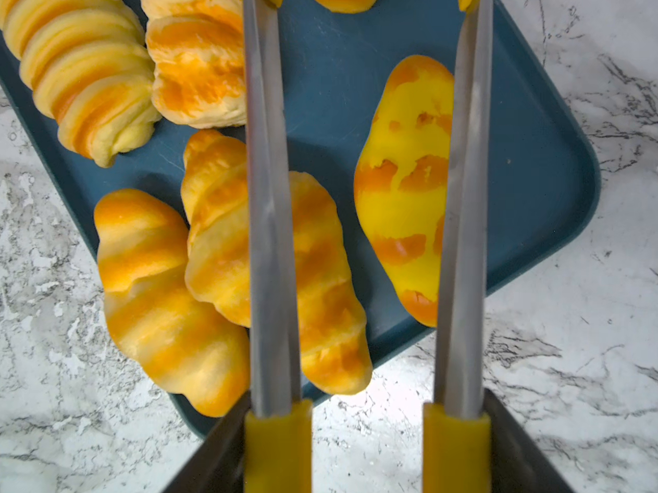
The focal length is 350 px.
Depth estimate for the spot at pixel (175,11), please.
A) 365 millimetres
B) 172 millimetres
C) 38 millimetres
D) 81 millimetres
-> B) 172 millimetres
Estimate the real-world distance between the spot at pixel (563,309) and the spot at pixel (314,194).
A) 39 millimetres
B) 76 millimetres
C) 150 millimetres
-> C) 150 millimetres
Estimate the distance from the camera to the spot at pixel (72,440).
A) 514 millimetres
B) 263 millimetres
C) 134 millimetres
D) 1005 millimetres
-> B) 263 millimetres
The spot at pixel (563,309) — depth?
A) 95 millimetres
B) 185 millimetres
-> B) 185 millimetres
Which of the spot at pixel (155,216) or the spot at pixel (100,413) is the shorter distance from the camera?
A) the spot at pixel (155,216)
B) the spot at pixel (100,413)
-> A) the spot at pixel (155,216)
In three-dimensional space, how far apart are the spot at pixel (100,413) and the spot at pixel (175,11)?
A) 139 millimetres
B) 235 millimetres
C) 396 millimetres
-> B) 235 millimetres
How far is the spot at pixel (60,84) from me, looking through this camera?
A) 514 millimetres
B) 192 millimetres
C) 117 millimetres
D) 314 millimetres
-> B) 192 millimetres
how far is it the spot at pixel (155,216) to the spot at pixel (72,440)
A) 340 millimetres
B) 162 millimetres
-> B) 162 millimetres
